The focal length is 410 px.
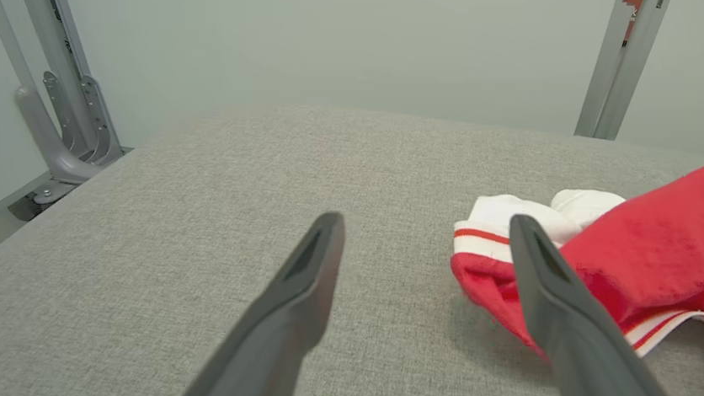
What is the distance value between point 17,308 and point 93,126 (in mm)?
827

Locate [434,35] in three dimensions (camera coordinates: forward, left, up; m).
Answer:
(0.674, -0.137, 0.271)

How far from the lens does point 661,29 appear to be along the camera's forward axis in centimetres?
57.0

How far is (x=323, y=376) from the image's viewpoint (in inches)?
7.63

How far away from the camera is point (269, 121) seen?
434 millimetres

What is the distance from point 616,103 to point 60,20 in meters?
1.03

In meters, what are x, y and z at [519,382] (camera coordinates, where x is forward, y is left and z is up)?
(0.182, -0.078, -0.087)

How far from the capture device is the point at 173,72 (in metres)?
0.85

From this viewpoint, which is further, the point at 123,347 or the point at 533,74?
the point at 533,74

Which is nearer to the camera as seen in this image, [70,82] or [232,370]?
[232,370]

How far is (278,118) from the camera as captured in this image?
44.2 centimetres

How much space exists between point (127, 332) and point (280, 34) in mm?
636

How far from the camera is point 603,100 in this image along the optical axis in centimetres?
65.0

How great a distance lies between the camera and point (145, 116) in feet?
3.04

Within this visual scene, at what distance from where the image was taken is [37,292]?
0.25 meters

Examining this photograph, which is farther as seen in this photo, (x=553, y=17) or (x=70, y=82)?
(x=70, y=82)

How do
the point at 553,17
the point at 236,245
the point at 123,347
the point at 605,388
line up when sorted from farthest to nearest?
the point at 553,17
the point at 236,245
the point at 123,347
the point at 605,388

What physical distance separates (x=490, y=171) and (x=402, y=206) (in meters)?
0.09

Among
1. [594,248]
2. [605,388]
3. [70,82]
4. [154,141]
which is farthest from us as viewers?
[70,82]

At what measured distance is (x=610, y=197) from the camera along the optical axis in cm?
23.3

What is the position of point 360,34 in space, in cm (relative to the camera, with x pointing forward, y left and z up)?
(70.8, -1.6, 27.8)

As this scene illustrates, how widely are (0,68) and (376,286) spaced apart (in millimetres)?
857

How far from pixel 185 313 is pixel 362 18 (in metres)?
0.60
